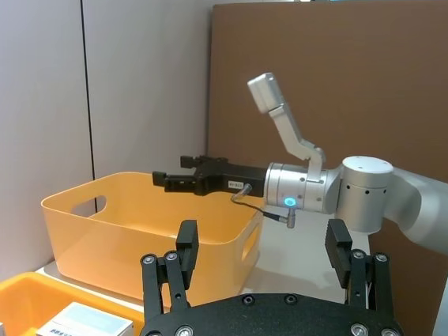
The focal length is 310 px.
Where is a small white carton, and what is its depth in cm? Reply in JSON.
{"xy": [83, 332], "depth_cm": 23.6}
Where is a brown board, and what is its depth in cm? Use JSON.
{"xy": [390, 81], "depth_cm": 75.2}
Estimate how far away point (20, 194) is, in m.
0.435
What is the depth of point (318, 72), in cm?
80.7
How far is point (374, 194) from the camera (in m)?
0.349
